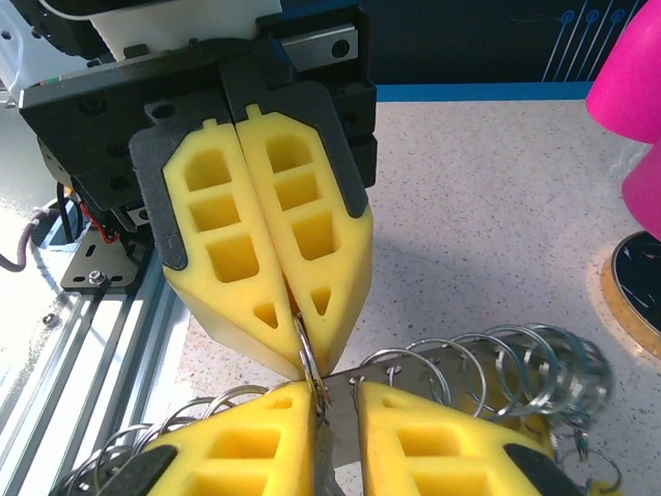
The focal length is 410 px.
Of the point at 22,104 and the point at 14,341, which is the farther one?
the point at 14,341

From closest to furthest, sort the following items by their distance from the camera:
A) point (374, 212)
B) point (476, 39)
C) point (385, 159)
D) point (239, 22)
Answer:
point (239, 22) → point (374, 212) → point (385, 159) → point (476, 39)

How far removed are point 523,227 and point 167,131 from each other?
400 mm

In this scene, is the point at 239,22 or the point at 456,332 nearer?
the point at 239,22

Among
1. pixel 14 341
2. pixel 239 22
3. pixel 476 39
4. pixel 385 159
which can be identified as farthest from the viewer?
pixel 476 39

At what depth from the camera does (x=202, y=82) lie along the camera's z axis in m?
0.12

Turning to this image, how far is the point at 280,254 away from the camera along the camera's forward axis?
95 mm

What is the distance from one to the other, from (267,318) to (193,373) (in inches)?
10.14

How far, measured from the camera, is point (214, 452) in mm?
67

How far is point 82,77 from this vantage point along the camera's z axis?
111mm

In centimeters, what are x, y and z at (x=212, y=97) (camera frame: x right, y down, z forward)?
(-3.3, -4.2, 11.4)

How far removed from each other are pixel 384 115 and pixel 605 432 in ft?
1.47

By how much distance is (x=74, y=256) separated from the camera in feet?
1.28

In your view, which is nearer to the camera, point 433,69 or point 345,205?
point 345,205

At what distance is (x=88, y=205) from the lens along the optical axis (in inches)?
14.66

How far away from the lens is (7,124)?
0.57 m

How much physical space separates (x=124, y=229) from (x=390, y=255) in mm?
268

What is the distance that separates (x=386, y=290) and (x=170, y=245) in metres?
0.29

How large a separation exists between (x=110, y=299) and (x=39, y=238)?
12.8cm

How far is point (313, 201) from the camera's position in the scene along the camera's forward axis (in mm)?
101

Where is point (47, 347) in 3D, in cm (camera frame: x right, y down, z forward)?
(-23.6, 8.3, 33.4)

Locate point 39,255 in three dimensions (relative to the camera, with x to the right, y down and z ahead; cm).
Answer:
(-29.0, 0.8, 40.3)

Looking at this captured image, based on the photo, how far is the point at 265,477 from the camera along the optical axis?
5.7 cm
